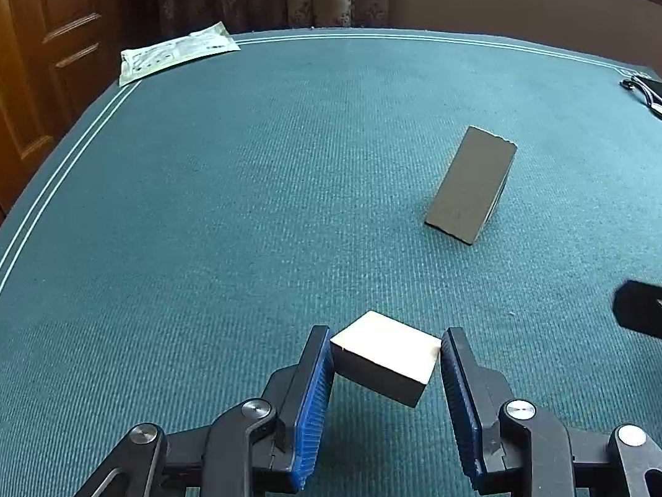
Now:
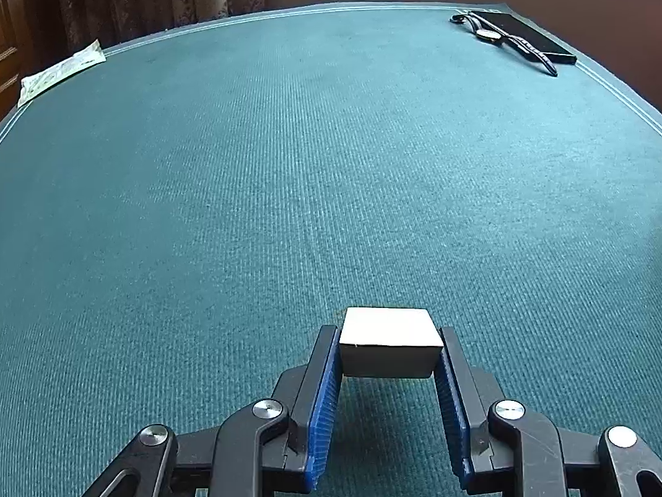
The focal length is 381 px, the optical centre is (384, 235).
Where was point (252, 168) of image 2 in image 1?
[539, 259]
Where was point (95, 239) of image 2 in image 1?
hidden
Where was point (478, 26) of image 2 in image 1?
[651, 99]
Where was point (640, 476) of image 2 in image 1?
on the gripper
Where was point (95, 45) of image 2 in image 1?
[219, 28]
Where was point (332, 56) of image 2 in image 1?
[544, 112]
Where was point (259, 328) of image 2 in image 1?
hidden
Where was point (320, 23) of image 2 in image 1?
[502, 62]
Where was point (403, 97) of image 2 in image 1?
[633, 184]
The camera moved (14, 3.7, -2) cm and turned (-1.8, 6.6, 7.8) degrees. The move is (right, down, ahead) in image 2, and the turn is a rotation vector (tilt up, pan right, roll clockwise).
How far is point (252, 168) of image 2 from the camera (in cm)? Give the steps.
Same point in image 1: (539, 259)
Lens distortion: too large to triangulate
Depth ≈ 21.8 cm
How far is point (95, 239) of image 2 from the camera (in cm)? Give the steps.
Same point in image 1: hidden, so can't triangulate
Depth ≈ 17.4 cm
